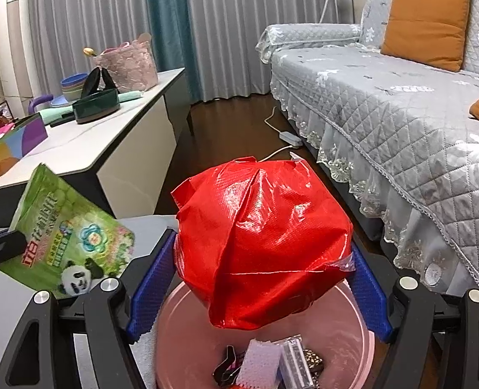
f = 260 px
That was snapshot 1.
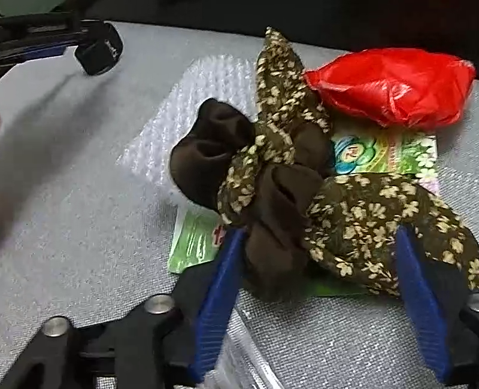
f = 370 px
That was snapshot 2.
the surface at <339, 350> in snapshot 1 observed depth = 12.1 inches
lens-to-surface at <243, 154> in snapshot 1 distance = 48.6 inches
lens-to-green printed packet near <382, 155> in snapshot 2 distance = 6.0 inches
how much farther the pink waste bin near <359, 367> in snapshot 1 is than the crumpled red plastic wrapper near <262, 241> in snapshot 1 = 4.5 inches
